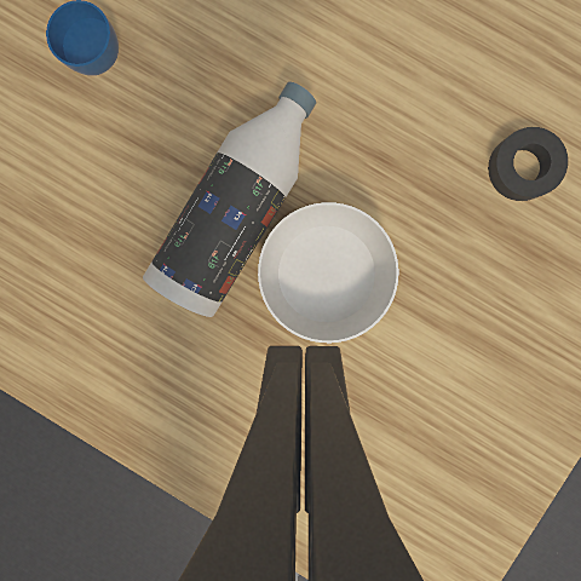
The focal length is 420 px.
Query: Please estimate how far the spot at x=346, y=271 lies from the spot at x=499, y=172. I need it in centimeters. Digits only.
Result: 15.9
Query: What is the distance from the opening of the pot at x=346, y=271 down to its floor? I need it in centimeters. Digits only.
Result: 5.3
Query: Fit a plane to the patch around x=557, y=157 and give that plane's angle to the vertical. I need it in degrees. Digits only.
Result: 89
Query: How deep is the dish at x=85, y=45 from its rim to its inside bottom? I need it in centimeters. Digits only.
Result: 1.9
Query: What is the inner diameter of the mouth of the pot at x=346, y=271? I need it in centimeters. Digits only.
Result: 11.0
